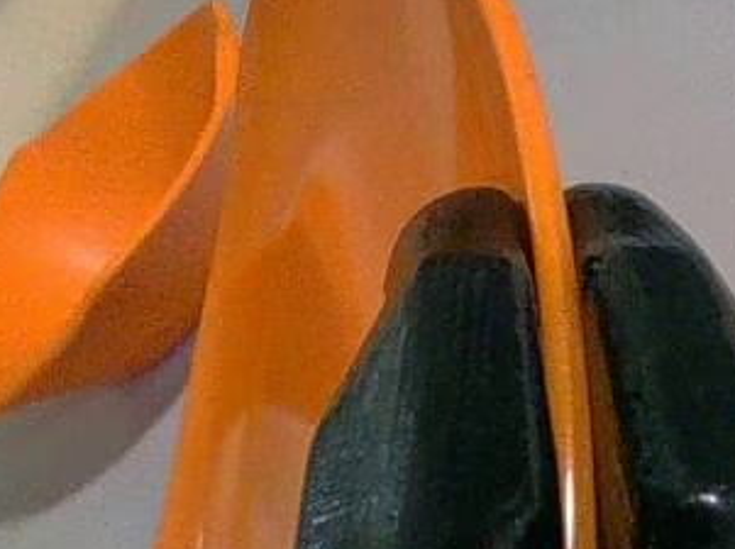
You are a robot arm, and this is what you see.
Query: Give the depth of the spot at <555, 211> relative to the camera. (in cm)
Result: Approx. 7.9 centimeters
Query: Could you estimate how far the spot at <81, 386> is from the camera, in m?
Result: Approx. 0.359 meters
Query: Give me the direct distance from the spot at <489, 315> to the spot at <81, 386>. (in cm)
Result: Approx. 31.2 centimeters
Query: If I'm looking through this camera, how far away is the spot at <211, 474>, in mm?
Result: Approx. 245 millimeters
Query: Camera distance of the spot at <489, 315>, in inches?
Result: Approx. 2.7 inches
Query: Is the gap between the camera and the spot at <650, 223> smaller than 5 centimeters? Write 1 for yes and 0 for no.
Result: 0
